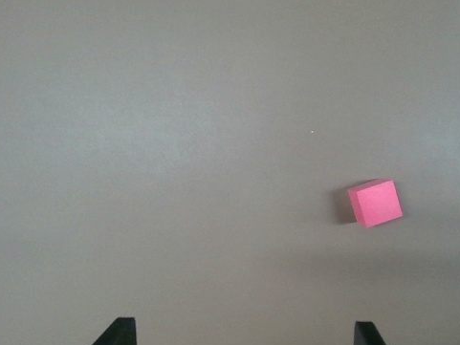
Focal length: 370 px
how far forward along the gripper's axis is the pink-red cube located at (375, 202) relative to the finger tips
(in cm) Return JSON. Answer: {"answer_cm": 41.1}
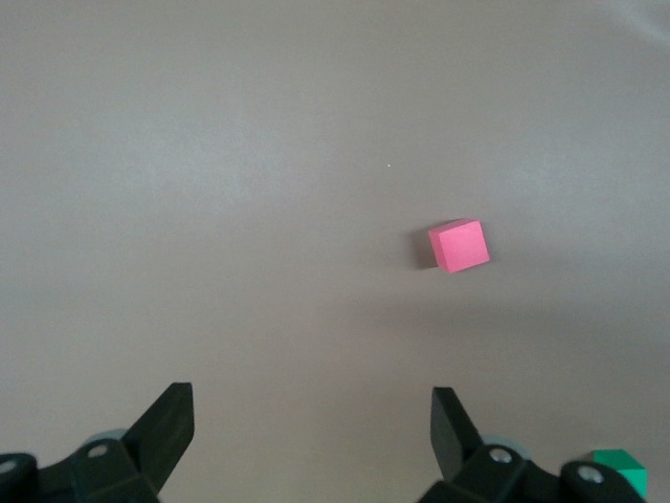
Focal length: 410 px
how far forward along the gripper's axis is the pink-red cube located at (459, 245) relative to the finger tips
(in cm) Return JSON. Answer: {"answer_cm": 40.0}
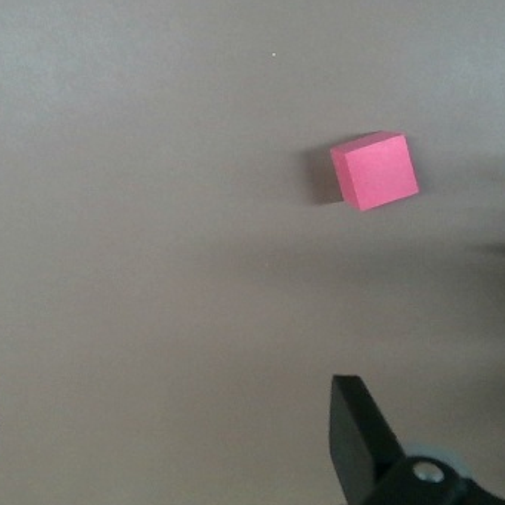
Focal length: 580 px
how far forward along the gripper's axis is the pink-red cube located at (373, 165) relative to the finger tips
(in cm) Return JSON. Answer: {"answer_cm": 38.8}
